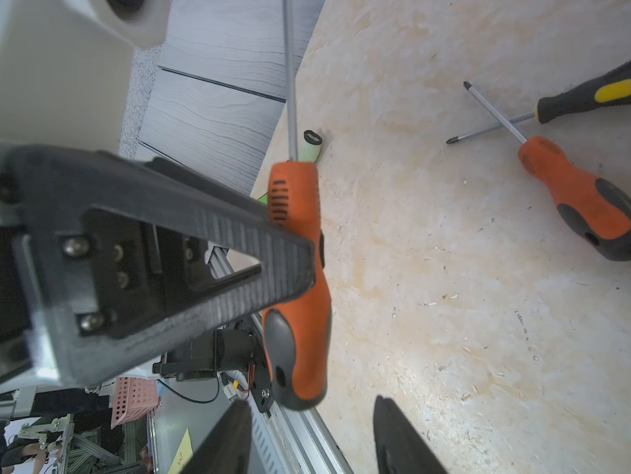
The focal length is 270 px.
Q: Is more or less of the orange-and-black screwdriver at x=600, y=213 found on the photo's left half than on its right half?
A: Less.
Q: Scrolling through this picture from its lower end, which of the yellow-dotted black screwdriver at x=622, y=93 or the orange-and-black screwdriver at x=600, y=213 do you come across first?
A: The orange-and-black screwdriver.
